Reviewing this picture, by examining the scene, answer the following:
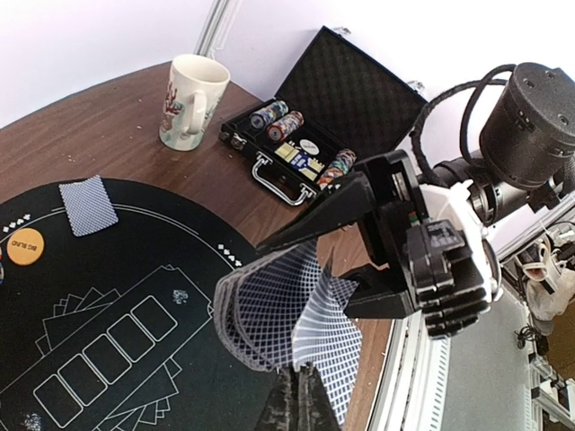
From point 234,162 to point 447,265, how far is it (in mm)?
470

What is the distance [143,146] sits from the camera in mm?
433

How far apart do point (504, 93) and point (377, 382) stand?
1.274 ft

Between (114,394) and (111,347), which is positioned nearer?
(114,394)

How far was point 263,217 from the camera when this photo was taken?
0.468m

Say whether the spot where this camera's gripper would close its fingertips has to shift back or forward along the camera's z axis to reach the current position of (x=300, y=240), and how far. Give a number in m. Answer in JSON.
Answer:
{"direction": "forward", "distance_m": 0.079}

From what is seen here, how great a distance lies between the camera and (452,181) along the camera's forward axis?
175mm

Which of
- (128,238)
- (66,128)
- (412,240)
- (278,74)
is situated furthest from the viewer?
(278,74)

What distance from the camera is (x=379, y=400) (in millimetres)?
363

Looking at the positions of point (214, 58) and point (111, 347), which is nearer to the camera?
point (111, 347)

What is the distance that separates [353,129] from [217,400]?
596 mm

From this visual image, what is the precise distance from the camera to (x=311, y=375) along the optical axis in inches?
3.25

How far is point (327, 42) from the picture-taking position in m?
0.587

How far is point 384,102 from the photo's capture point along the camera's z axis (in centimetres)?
61.4

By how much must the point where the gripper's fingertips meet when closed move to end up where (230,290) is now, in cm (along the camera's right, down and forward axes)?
(-3.1, -2.2, 4.0)

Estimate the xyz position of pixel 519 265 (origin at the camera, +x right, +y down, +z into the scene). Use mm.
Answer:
(779, 141, 849)

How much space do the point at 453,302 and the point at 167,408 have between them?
0.937 feet

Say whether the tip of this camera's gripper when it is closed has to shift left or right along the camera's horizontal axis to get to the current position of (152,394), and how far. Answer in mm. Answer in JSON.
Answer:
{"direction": "left", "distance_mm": 145}

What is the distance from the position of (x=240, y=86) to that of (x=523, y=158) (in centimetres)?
69.5

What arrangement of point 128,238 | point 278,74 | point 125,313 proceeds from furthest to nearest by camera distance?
point 278,74 > point 128,238 > point 125,313

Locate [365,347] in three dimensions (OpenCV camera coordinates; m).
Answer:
(0.101, 0.179, 0.408)

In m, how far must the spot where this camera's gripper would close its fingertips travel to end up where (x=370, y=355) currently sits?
0.358

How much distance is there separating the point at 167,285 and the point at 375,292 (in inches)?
9.87

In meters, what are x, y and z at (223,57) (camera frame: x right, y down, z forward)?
(-0.200, -0.461, 0.728)

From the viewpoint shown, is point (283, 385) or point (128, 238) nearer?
point (283, 385)

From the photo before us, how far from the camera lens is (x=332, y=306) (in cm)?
16.9

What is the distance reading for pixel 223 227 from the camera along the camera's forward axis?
16.40 inches
